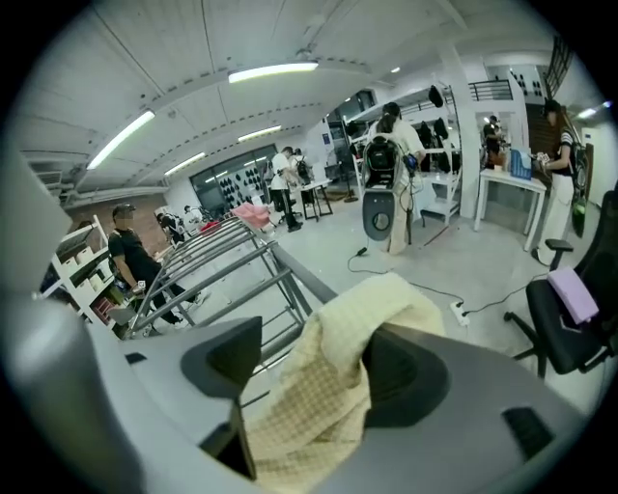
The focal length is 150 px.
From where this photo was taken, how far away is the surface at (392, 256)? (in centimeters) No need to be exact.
148 centimeters
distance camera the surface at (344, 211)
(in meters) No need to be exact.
3.17 meters
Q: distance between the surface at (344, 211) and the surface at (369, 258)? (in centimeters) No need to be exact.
184 centimeters
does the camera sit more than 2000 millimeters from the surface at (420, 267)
no
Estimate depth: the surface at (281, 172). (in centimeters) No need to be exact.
236 centimeters
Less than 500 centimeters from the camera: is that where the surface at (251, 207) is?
yes
